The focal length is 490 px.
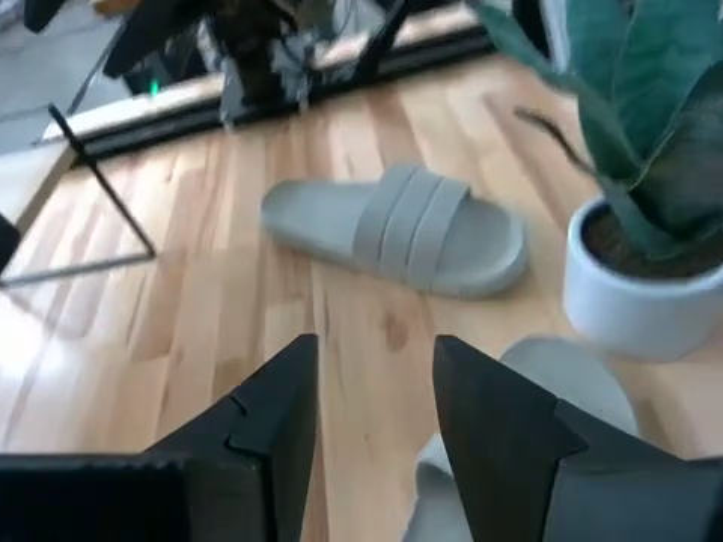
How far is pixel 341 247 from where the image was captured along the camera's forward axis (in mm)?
429

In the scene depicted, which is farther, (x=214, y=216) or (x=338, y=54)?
(x=338, y=54)

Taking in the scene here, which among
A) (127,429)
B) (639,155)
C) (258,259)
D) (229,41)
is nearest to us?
(639,155)

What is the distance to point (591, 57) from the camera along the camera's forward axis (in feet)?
0.912

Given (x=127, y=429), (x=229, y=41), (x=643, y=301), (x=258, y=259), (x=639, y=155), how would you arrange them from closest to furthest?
(x=639, y=155) → (x=643, y=301) → (x=127, y=429) → (x=258, y=259) → (x=229, y=41)

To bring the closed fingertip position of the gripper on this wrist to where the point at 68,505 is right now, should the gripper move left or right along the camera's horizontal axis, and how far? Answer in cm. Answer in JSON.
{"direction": "left", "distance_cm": 2.7}

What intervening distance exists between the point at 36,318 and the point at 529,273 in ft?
1.597

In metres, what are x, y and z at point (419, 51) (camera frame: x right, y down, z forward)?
(0.079, -0.302, 0.676)

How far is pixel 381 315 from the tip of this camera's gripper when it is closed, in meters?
0.297

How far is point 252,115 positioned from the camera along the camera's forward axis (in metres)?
0.662

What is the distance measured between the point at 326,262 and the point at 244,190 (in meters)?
0.173

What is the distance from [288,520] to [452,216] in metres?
0.338

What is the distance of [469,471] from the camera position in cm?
8.4

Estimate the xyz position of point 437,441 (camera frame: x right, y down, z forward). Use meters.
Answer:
(0.041, 0.093, 0.266)

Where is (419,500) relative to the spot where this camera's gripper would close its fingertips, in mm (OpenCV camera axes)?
(27, 108, 163)

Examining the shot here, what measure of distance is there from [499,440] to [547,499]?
13 millimetres

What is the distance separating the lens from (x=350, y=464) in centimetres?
32.9

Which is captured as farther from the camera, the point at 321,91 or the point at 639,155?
the point at 321,91

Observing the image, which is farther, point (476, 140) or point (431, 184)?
point (476, 140)

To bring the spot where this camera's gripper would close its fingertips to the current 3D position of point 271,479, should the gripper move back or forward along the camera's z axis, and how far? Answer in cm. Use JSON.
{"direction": "back", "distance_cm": 4.7}

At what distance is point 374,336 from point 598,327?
162 mm

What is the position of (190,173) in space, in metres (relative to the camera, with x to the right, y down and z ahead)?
(-0.221, -0.125, 0.621)

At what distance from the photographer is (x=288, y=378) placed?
81 mm

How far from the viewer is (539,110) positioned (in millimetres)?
553

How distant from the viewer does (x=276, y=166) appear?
0.590 meters

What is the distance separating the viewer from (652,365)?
0.331m

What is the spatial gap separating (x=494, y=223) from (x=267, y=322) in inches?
8.30
